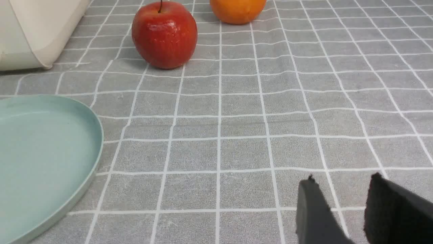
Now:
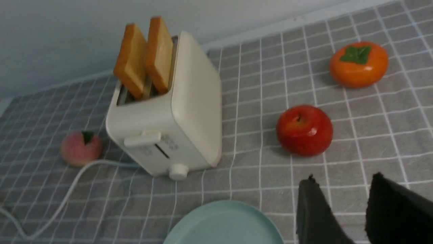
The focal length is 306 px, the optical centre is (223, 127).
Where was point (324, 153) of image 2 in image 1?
[184, 68]
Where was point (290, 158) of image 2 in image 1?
[144, 70]
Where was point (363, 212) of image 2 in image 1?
[210, 116]
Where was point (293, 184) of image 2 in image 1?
[139, 89]
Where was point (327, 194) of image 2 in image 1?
[176, 99]
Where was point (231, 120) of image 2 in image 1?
[89, 37]
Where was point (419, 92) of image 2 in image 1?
[288, 33]
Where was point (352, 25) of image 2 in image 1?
out of view
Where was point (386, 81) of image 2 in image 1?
[262, 23]
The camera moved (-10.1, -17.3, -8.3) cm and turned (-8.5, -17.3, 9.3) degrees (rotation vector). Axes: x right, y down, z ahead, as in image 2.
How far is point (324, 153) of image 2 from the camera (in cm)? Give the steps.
In image 1: (184, 68)
Lens distortion: small
Without the rotation = (184, 68) rotated by (8.5, 17.3, -9.3) degrees = (264, 19)
Disparity in y = 19 - 153 = -134 px
Pixels from centre = 19 - 127 = -108 px
Depth = (focal length * move down - pixels from centre * move ahead) / disparity = (306 * (-17.3) - (-108) * (-8.3)) / (-134) = (-5293.8 - 896.4) / (-134) = -6190.2 / (-134) = 46.2 cm
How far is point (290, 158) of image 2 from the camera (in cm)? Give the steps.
In image 1: (144, 70)
Lens distortion: small
Without the rotation = (144, 70) rotated by (8.5, 17.3, -9.3) degrees = (225, 30)
Disparity in y = 30 - 158 = -128 px
Pixels from centre = 30 - 127 = -97 px
Depth = (focal length * move down - pixels from centre * move ahead) / disparity = (306 * (-17.3) - (-97) * (-8.3)) / (-128) = (-5293.8 - 805.1) / (-128) = -6098.9 / (-128) = 47.6 cm
